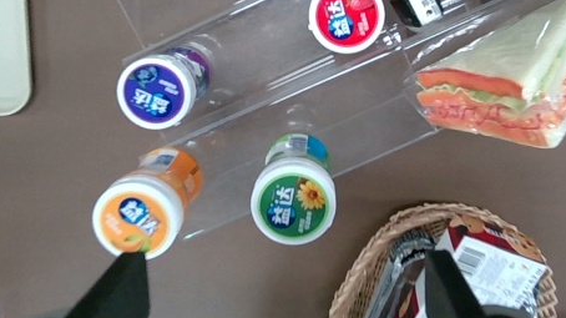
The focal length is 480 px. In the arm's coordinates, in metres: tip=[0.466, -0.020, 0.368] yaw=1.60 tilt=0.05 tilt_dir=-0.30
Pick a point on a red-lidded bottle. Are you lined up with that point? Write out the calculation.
Red-lidded bottle: at (349, 15)
Spot straight below the gripper: (319, 78)
Gap right in the picture ≈ 0.028 m
Gap up in the picture ≈ 0.070 m
Picture right, in the arm's axes = (cos(yaw), sin(yaw)) = (cos(1.60), sin(1.60)) = (-0.029, 1.000)
Picture up, in the arm's axes = (-sin(yaw), cos(yaw)) = (-1.000, -0.029)
Move = gap right * picture right + gap up * picture up = 0.028 * (-0.029, 1.000) + 0.070 * (-1.000, -0.029) = (-0.071, 0.026) m
New position = tip + move = (0.466, -0.020) + (-0.071, 0.026) = (0.395, 0.006) m
Length of the move = sqrt((-0.071)^2 + 0.026^2) = 0.076 m
Lined up (within 0.02 m)? 0.076 >= 0.02, so no
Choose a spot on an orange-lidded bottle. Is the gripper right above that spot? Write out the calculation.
Orange-lidded bottle: at (139, 217)
Spot straight below the gripper: (319, 78)
Gap right in the picture ≈ -0.112 m
Gap up in the picture ≈ -0.052 m
Picture right, in the arm's axes = (cos(yaw), sin(yaw)) = (cos(1.60), sin(1.60)) = (-0.029, 1.000)
Picture up, in the arm's axes = (-sin(yaw), cos(yaw)) = (-1.000, -0.029)
Move = gap right * picture right + gap up * picture up = -0.112 * (-0.029, 1.000) + (-0.052) * (-1.000, -0.029) = (0.055, -0.110) m
New position = tip + move = (0.466, -0.020) + (0.055, -0.110) = (0.521, -0.130) m
Length of the move = sqrt(0.055^2 + (-0.110)^2) = 0.123 m
Lined up (within 0.02 m)? 0.123 >= 0.02, so no
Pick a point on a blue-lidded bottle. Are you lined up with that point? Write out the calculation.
Blue-lidded bottle: at (157, 90)
Spot straight below the gripper: (319, 78)
Gap right in the picture ≈ -0.114 m
Gap up in the picture ≈ 0.019 m (measured in the arm's xy plane; from this camera angle, the point appears below the landing spot)
Picture right, in the arm's axes = (cos(yaw), sin(yaw)) = (cos(1.60), sin(1.60)) = (-0.029, 1.000)
Picture up, in the arm's axes = (-sin(yaw), cos(yaw)) = (-1.000, -0.029)
Move = gap right * picture right + gap up * picture up = -0.114 * (-0.029, 1.000) + 0.019 * (-1.000, -0.029) = (-0.016, -0.115) m
New position = tip + move = (0.466, -0.020) + (-0.016, -0.115) = (0.450, -0.135) m
Length of the move = sqrt((-0.016)^2 + (-0.115)^2) = 0.116 m
Lined up (within 0.02 m)? 0.116 >= 0.02, so no
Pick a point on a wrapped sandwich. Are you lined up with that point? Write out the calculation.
Wrapped sandwich: at (513, 80)
Spot straight below the gripper: (319, 78)
Gap right in the picture ≈ 0.118 m
Gap up in the picture ≈ 0.034 m
Picture right, in the arm's axes = (cos(yaw), sin(yaw)) = (cos(1.60), sin(1.60)) = (-0.029, 1.000)
Picture up, in the arm's axes = (-sin(yaw), cos(yaw)) = (-1.000, -0.029)
Move = gap right * picture right + gap up * picture up = 0.118 * (-0.029, 1.000) + 0.034 * (-1.000, -0.029) = (-0.037, 0.117) m
New position = tip + move = (0.466, -0.020) + (-0.037, 0.117) = (0.429, 0.097) m
Length of the move = sqrt((-0.037)^2 + 0.117^2) = 0.123 m
Lined up (within 0.02 m)? 0.123 >= 0.02, so no
